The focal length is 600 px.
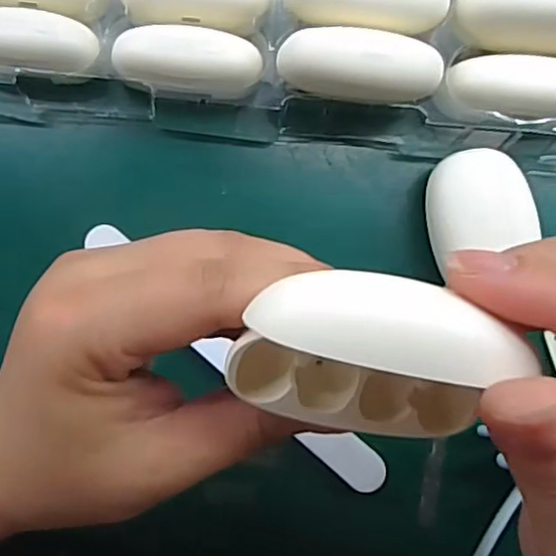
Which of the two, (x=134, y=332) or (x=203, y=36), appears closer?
(x=134, y=332)

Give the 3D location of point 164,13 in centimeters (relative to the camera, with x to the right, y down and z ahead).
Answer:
(-5.3, -12.2, 26.6)

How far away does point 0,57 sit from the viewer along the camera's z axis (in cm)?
25.3

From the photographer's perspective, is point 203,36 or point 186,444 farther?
point 203,36

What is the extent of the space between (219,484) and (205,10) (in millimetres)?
218

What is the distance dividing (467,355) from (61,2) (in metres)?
0.23

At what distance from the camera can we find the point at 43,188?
0.914 ft

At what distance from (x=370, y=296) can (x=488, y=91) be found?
0.18m

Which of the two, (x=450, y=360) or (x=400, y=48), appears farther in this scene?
(x=400, y=48)

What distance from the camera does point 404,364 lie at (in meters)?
0.13

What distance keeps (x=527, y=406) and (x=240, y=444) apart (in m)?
0.07

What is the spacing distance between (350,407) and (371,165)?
170 millimetres

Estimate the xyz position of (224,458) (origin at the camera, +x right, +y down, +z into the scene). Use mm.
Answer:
(-15, 49, 161)

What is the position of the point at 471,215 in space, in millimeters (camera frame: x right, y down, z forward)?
(83, -28, 278)

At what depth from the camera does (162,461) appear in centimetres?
15.8

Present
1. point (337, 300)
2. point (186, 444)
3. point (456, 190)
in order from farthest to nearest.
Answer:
point (456, 190) → point (186, 444) → point (337, 300)

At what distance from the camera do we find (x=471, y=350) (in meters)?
0.13

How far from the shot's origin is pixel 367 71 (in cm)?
25.0

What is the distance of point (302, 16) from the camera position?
0.26m

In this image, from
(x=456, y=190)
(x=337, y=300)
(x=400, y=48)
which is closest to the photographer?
(x=337, y=300)

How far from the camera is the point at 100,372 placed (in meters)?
0.14

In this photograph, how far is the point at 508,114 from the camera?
275 mm
